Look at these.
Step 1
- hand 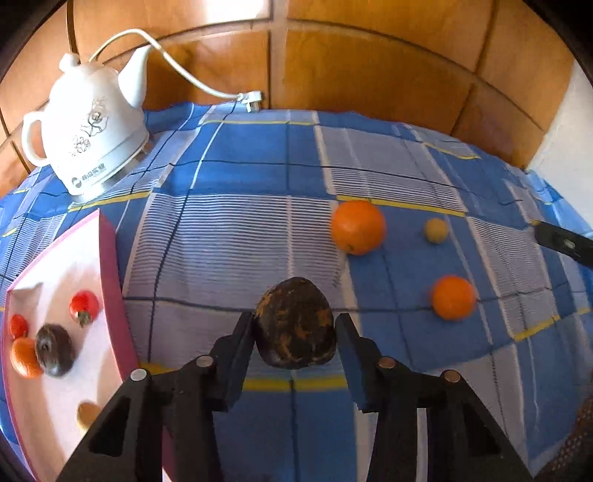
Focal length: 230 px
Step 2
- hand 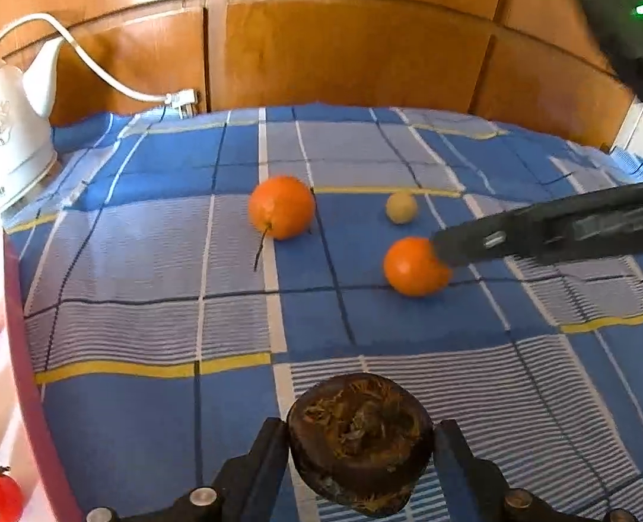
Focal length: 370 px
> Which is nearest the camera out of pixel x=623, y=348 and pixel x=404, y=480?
pixel x=404, y=480
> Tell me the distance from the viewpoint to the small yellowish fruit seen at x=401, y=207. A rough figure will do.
approximately 259 mm
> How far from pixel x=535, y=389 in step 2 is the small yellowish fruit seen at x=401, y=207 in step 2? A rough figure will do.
approximately 154 mm
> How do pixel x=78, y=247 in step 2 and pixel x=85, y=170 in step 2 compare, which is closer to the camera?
pixel x=78, y=247 in step 2
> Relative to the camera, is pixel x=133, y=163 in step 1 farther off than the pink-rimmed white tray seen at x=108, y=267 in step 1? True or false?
true
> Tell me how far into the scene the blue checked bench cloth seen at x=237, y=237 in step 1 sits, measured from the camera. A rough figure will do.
approximately 171 mm
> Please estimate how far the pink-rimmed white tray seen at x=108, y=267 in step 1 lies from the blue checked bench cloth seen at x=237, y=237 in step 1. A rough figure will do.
approximately 107 mm
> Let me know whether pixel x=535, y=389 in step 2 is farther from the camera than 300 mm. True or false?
false
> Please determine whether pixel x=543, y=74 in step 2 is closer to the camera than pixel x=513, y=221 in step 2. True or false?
false
